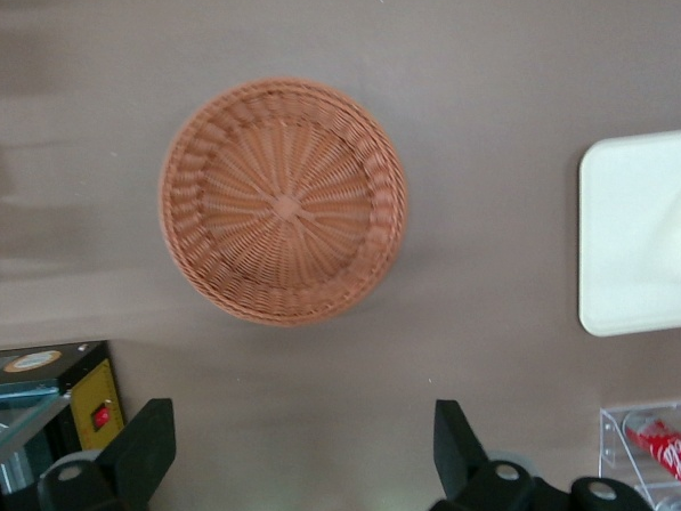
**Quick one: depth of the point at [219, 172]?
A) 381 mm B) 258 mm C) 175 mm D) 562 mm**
D

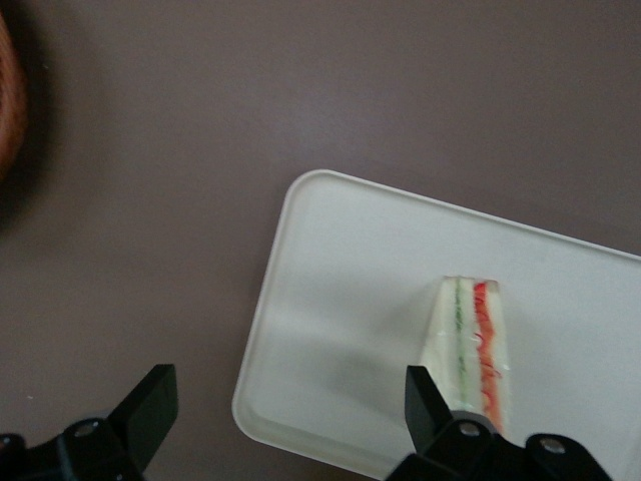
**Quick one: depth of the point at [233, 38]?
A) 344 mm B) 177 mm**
A

